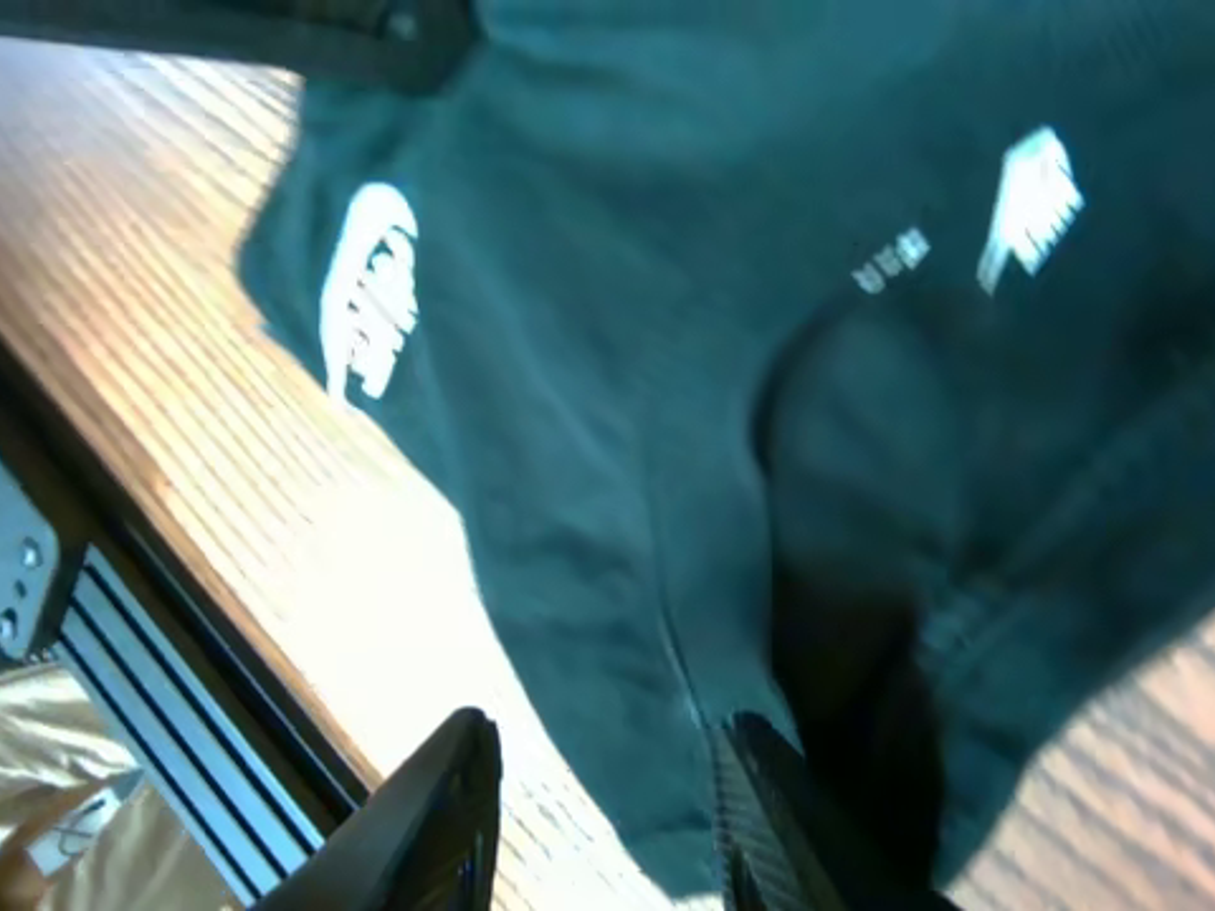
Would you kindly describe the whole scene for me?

A dark teal garment with white printed markings lies rumpled on a wooden surface with visible grain, part of which is washed out by bright light. Black gripper fingers reach in from the bottom edge, and another dark object enters at the top left. Beyond the edge of the surface, at the lower left, there are a grooved metal rail and some shiny tan material.

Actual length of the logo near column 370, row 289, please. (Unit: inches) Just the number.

2

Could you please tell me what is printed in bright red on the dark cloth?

The printed markings on the cloth are actually white, not red.

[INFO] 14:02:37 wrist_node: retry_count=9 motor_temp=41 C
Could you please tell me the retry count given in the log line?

The retry count in the log line is 9.

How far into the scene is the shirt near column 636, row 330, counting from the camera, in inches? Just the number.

6

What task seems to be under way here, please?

The robot seems to be handling a garment, perhaps to fold it or spread it out.

